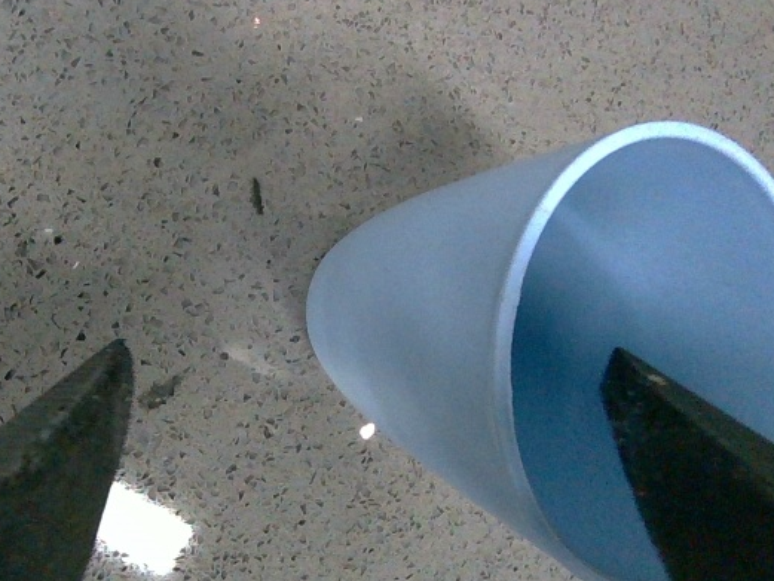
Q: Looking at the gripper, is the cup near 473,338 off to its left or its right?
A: right
